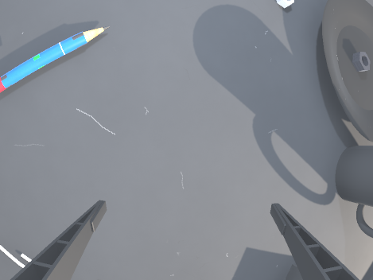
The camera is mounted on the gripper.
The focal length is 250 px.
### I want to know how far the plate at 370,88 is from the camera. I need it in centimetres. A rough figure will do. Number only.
28

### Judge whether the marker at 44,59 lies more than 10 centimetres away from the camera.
yep

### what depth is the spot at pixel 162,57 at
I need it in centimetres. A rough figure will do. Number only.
21

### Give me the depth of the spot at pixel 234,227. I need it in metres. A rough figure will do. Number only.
0.23

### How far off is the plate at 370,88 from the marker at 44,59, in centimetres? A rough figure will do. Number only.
40

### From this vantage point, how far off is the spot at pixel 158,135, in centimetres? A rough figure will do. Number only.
21

